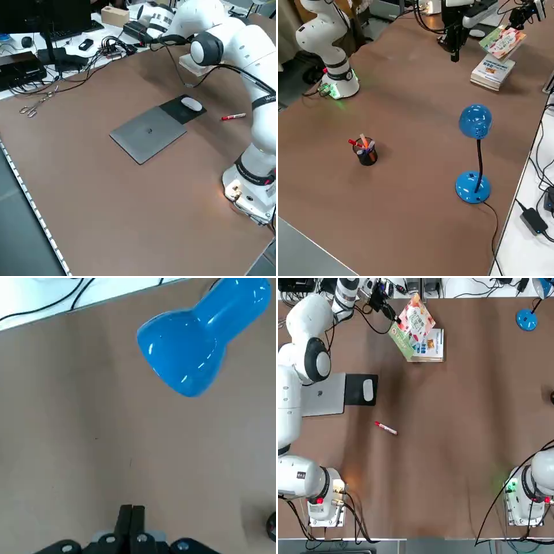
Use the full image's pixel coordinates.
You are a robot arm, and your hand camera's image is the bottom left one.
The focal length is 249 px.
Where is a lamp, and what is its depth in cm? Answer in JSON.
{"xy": [205, 335], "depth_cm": 25.7}
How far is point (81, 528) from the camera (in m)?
0.58
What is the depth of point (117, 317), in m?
0.57
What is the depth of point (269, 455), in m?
0.57
